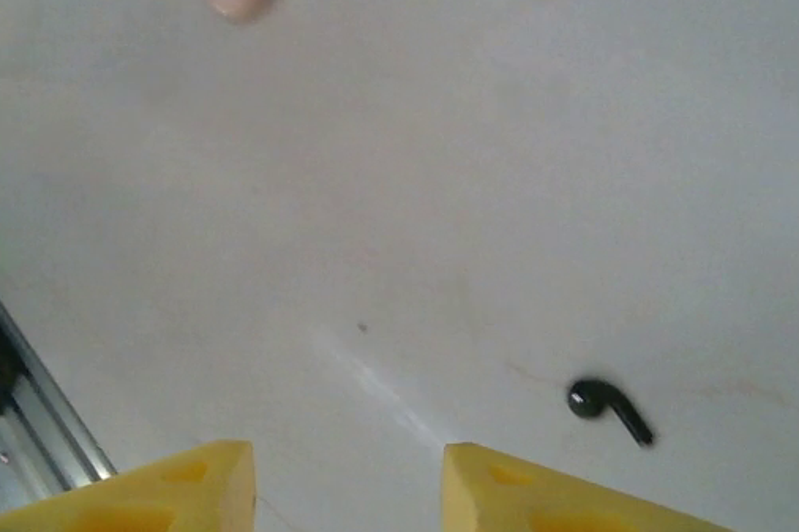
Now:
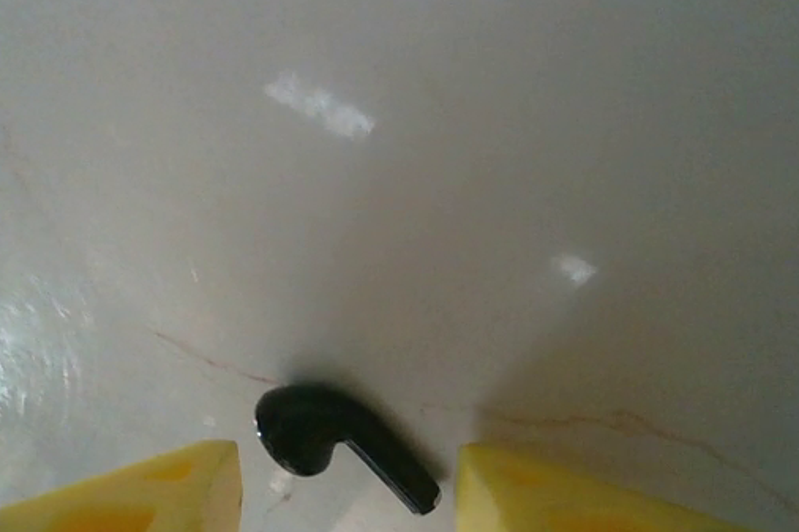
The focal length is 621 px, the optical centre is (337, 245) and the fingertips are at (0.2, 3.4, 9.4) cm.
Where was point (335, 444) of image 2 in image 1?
[607, 404]
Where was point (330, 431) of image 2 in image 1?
[605, 395]
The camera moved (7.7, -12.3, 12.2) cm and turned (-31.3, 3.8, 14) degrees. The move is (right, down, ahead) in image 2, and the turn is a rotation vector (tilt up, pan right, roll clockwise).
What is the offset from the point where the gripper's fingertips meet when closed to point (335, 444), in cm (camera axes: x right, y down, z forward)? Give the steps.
Same point in image 1: (607, 404)
Lens distortion: small
Corrected for the turn = (607, 404) rotated by (31.3, -3.8, -14) degrees = (557, -8)
Parallax in y = -8 − 444 = -452 px
Pixels from centre = -8 − 245 = -253 px
Depth = (focal length × move down − pixels from centre × move ahead) / parallax = (621 × (-12.3) − (-253) × 12.2) / (-452) = (-7638.3 − (-3086.6)) / (-452) = -4551.7 / (-452) = 10.1 cm
Right of the camera = (x − centre x) × depth / focal length = (335 − 337) × 10.1 / 621 = 0.0 cm
Down from the camera = (y − centre y) × depth / focal length = (444 − 245) × 10.1 / 621 = 3.2 cm
From the fingertips = (right, down, depth) − fingertips = (0.0, 3.2, 10.1) − (0.2, 3.4, 9.4) = (-0.2, -0.2, 0.7) cm
If I closed now, would that point be between the fingertips? maybe
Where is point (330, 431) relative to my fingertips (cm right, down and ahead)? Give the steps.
Same point in image 1: (605, 395)
Lens distortion: small
Corrected for the turn = (605, 395) rotated by (31.3, -3.8, -14) degrees = (554, -17)
Parallax in y = -17 − 431 = -448 px
Pixels from centre = -17 − 245 = -262 px
Depth = (focal length × move down − pixels from centre × move ahead) / parallax = (621 × (-12.3) − (-262) × 12.2) / (-448) = (-7638.3 − (-3196.4)) / (-448) = -4441.9 / (-448) = 9.9 cm
Right of the camera = (x − centre x) × depth / focal length = (330 − 337) × 9.9 / 621 = -0.1 cm
Down from the camera = (y − centre y) × depth / focal length = (431 − 245) × 9.9 / 621 = 3.0 cm
From the fingertips = (right, down, depth) − fingertips = (-0.1, 3.0, 9.9) − (0.2, 3.4, 9.4) = (-0.3, -0.4, 0.5) cm
If I closed now, would that point be between the fingertips? maybe
